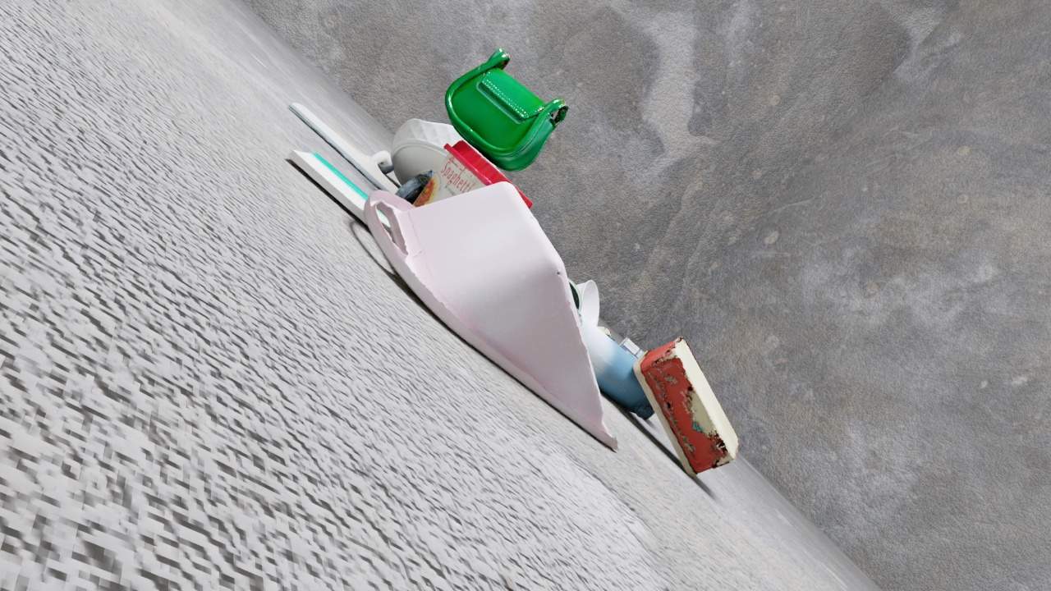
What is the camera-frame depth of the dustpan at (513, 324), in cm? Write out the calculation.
Edge pixels: (435, 203), (614, 450)
Physical size parallel to the image plane ≈ 28.4 cm
Size in pixels = √((614 − 435)² + (450 − 203)²) = 305 px
Focal length ≈ 750 px
Distance from the camera = focal length × physical size / size in pixels = 750 × 28.4 / 305 = 69.8 cm
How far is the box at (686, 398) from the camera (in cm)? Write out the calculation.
Edge pixels: (655, 348), (718, 467)
Physical size parallel to the image plane ≈ 17.8 cm
Size in pixels = √((718 − 655)² + (467 − 348)²) = 135 px
Distance from the camera = focal length × physical size / size in pixels = 750 × 17.8 / 135 = 98.9 cm
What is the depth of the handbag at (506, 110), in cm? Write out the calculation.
Edge pixels: (453, 81), (539, 153)
Physical size parallel to the image plane ≈ 14.0 cm
Size in pixels = √((539 − 453)² + (153 − 81)²) = 112 px
Distance from the camera = focal length × physical size / size in pixels = 750 × 14.0 / 112 = 93.8 cm
